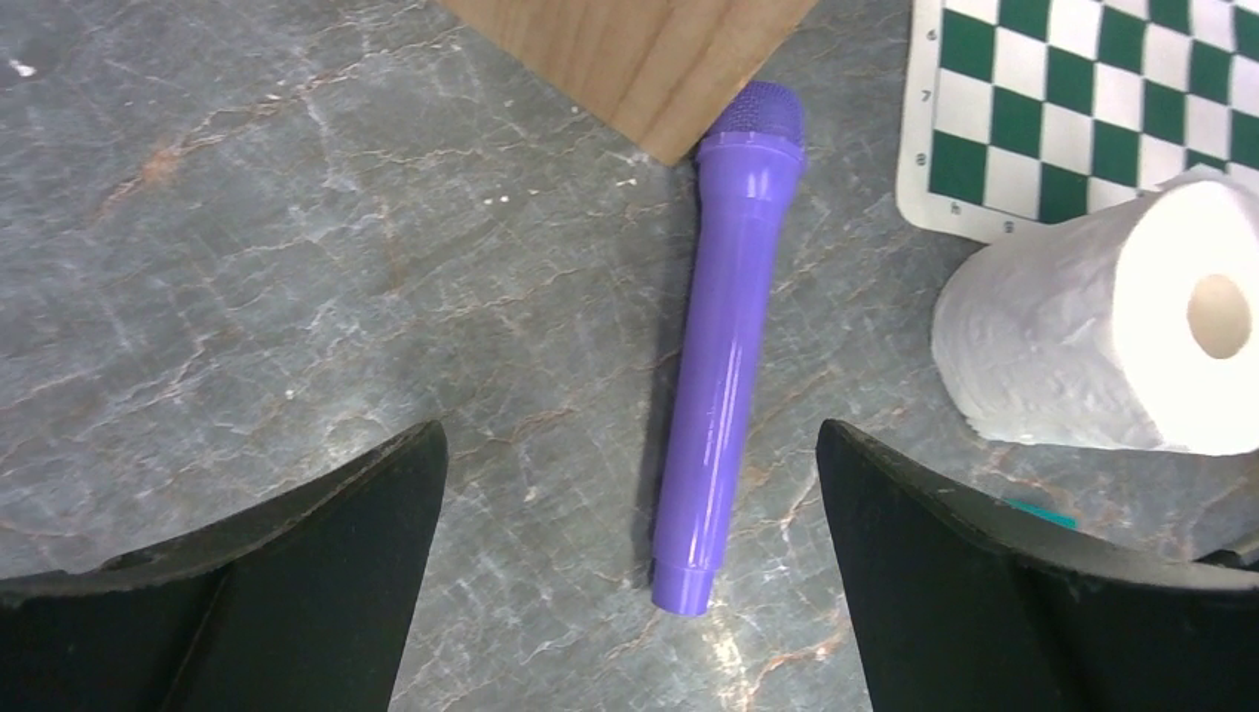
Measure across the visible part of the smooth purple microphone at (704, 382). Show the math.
Real span ≈ 23.2 cm
Opposite edges: (659, 605), (766, 82)
Apparent span = √((766 - 659)² + (605 - 82)²) = 534 px
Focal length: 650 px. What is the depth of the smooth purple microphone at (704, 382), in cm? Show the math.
Distance = focal length × real span / apparent span = 650 × 23.2 / 534 = 28.2 cm
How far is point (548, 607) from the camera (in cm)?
27.9
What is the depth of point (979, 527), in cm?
8.6
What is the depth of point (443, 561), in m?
0.269
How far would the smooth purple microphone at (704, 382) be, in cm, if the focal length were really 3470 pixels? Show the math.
Distance = focal length × real span / apparent span = 3470 × 23.2 / 534 = 150.8 cm
